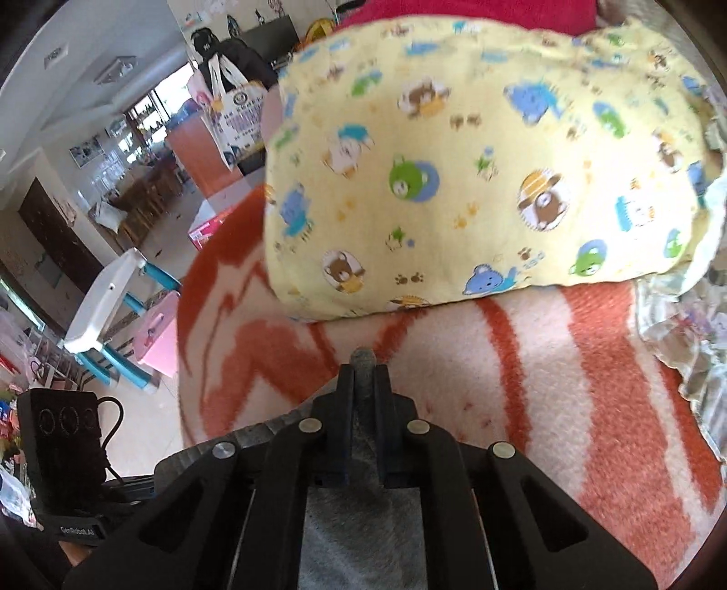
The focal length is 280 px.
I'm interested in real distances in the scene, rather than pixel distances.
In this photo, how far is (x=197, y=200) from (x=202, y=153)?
4.921ft

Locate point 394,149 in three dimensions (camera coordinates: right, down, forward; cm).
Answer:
(1.8, -8.0, 13.4)

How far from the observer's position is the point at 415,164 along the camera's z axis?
13.2 cm

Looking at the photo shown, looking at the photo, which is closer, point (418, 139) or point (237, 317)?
point (418, 139)

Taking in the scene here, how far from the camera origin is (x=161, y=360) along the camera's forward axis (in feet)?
3.296

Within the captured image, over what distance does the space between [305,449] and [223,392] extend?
8.50 inches

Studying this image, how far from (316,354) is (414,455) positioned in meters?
0.151

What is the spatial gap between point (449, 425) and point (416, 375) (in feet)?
0.130

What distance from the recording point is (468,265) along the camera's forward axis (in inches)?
5.68

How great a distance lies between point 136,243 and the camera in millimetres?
2745

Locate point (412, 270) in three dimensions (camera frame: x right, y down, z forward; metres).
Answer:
(0.029, -0.016, 0.157)

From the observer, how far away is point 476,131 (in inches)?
4.54

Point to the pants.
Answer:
[364,527]

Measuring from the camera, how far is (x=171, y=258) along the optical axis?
6.740 ft

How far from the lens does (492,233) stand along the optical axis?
0.425ft

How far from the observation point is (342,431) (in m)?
0.078

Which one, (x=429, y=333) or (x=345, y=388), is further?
(x=429, y=333)

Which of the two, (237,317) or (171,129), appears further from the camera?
(171,129)
